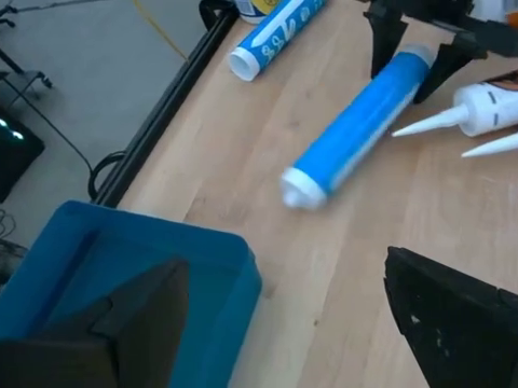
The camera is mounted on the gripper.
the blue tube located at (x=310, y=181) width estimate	2 in
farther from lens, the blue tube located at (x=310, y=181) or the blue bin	The blue bin
